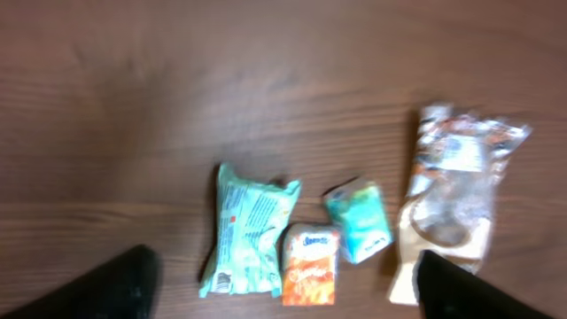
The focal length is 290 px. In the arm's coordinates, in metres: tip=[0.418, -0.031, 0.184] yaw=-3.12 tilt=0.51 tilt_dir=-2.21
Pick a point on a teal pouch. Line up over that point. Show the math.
Teal pouch: pixel (254, 204)
Where the gripper would land: (223, 189)
Error right in the image ≈ 0.026 m
Error up in the image ≈ -0.014 m
Image right, in the arm's axes = (cos(yaw), sin(yaw)) = (cos(-3.12), sin(-3.12)) = (-1.000, -0.022)
Image up, in the arm's axes = (-sin(yaw), cos(yaw)) = (0.022, -1.000)
Move = error right · image right + error up · image up = 0.026 · (-1.000, -0.022) + (-0.014) · (0.022, -1.000) = (-0.026, 0.013) m
Goal = tip + move = (0.418, -0.031) + (-0.026, 0.013) = (0.392, -0.018) m
Length of the move = √((-0.026)² + 0.013²) = 0.029 m
Lined up before moving (within 0.02 m)? 0.029 ≥ 0.02, so no
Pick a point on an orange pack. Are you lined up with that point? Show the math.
Orange pack: pixel (312, 240)
Where the gripper would land: (223, 189)
Error right in the image ≈ 0.082 m
Error up in the image ≈ -0.053 m
Image right, in the arm's axes = (cos(yaw), sin(yaw)) = (cos(-3.12), sin(-3.12)) = (-1.000, -0.022)
Image up, in the arm's axes = (-sin(yaw), cos(yaw)) = (0.022, -1.000)
Move = error right · image right + error up · image up = 0.082 · (-1.000, -0.022) + (-0.053) · (0.022, -1.000) = (-0.083, 0.051) m
Goal = tip + move = (0.418, -0.031) + (-0.083, 0.051) = (0.335, 0.020) m
Length of the move = √((-0.083)² + 0.051²) = 0.097 m
Lined up (within 0.02 m)? 0.097 ≥ 0.02, so no
